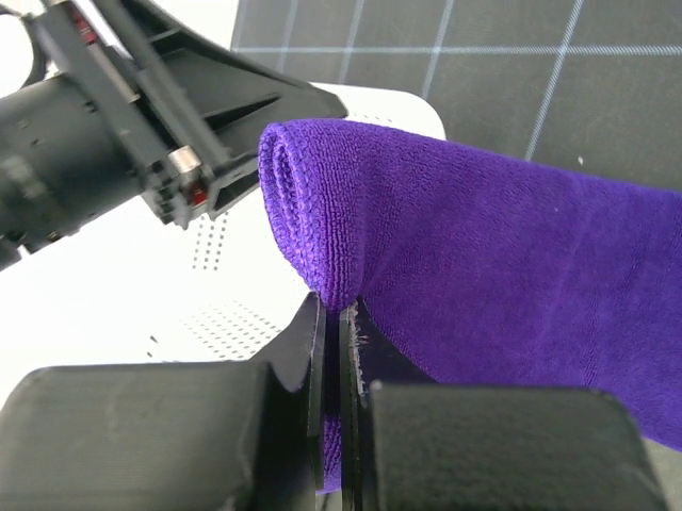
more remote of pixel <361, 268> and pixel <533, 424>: pixel <361, 268>
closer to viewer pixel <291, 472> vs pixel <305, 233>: pixel <291, 472>
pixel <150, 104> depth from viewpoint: 15.7 cm
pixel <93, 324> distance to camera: 61.4 cm
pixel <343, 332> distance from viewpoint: 11.2 cm
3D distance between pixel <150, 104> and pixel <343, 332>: 11.6 cm
